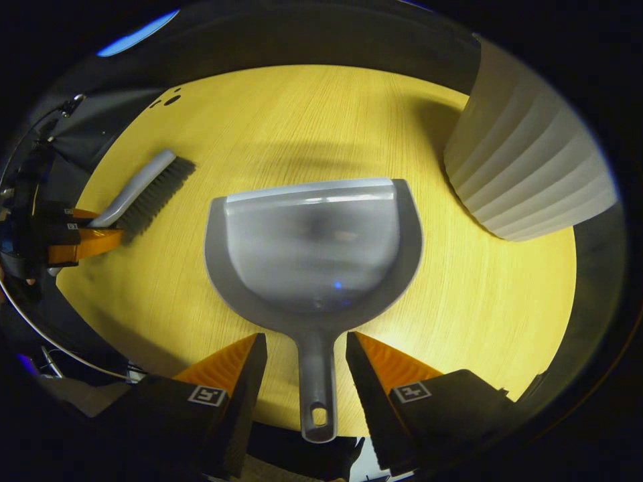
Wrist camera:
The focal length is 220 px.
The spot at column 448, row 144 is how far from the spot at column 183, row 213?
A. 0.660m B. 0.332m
B. 0.332m
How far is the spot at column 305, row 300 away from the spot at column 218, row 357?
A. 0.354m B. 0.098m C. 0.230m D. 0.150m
B. 0.098m
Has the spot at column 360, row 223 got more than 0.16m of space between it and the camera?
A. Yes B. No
A. Yes
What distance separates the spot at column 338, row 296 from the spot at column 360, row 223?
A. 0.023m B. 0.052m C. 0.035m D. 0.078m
D. 0.078m
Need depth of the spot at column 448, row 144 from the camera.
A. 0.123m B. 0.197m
B. 0.197m
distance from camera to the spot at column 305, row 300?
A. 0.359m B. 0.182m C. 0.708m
B. 0.182m
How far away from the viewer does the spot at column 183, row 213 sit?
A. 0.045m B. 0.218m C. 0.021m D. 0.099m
B. 0.218m
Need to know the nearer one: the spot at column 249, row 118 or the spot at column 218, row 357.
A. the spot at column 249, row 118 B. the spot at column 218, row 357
B. the spot at column 218, row 357
